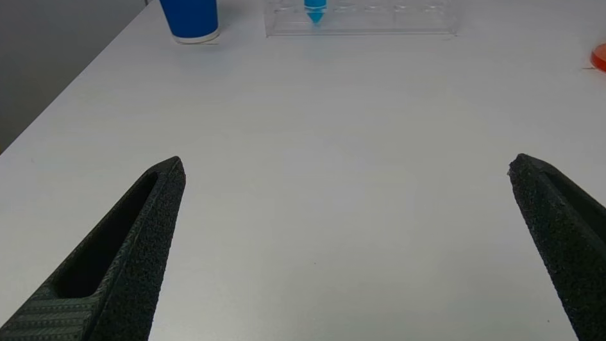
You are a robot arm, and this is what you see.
Tell me how far into the scene the point at <315, 74> sits, measured from the camera.
(A) 44.3 centimeters
(B) 85.9 centimeters
Answer: (A)
When you look at this photo, can you tell me which of the two, the point at <473, 191> or the point at <57, 31>, is positioned farther away from the camera that took it?
(A) the point at <473, 191>
(B) the point at <57, 31>
Answer: (B)
Please tell me the depth of the point at <521, 323> as seen from the camera.
(A) 12.2 centimeters
(B) 21.7 centimeters
Answer: (B)
Which sits further from the lens, the point at <542, 101> or the point at <329, 13>?
(A) the point at <329, 13>
(B) the point at <542, 101>
Answer: (A)
What's the range from the camera to the point at <70, 304>?
(A) 2.9 centimeters
(B) 4.6 centimeters
(C) 7.3 centimeters
(D) 1.9 centimeters
Answer: (C)
